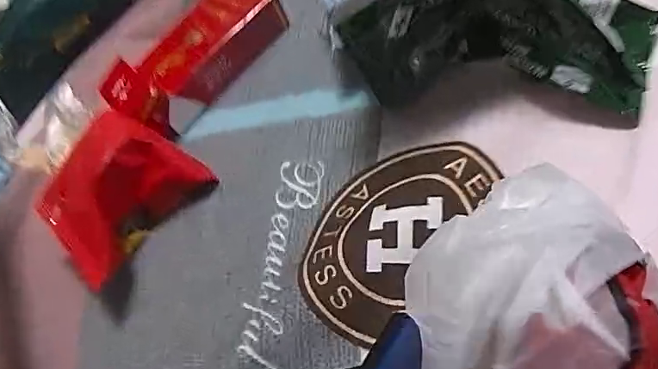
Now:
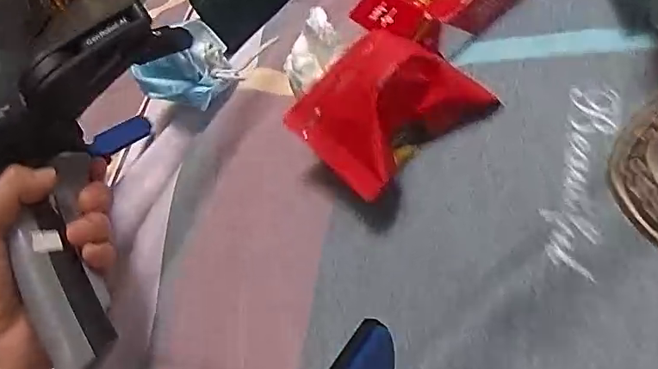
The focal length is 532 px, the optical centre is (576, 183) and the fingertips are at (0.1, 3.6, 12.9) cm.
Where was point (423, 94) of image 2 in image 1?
[142, 177]
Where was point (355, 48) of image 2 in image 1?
[90, 129]
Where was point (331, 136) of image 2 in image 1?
[68, 225]
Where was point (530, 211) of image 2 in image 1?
[228, 302]
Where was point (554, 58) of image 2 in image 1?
[271, 126]
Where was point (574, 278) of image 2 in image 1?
out of view
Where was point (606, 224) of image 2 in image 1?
[292, 315]
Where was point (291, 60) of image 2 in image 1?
[47, 142]
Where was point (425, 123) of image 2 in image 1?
[148, 206]
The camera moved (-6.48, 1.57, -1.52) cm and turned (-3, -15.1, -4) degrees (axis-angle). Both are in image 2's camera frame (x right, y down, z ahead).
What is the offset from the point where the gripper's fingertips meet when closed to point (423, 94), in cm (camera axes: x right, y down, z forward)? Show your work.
In image 1: (142, 177)
Lens distortion: too large to triangulate
Depth by eye ~ 22.6 cm
Right of the camera ~ -6.8 cm
Down from the camera ~ -3.9 cm
From the fingertips = (right, down, depth) - fingertips = (-6.8, -3.9, 22.6) - (0.1, 3.6, 12.9) = (-6.9, -7.5, 9.7) cm
Between the fingers? no
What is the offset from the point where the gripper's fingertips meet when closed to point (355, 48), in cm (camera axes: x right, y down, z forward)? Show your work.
In image 1: (90, 129)
Lens distortion: too large to triangulate
Depth by eye ~ 22.4 cm
Right of the camera ~ -10.2 cm
Down from the camera ~ -6.2 cm
From the fingertips = (right, down, depth) - fingertips = (-10.2, -6.2, 22.4) - (0.1, 3.6, 12.9) = (-10.3, -9.8, 9.5) cm
Between the fingers? no
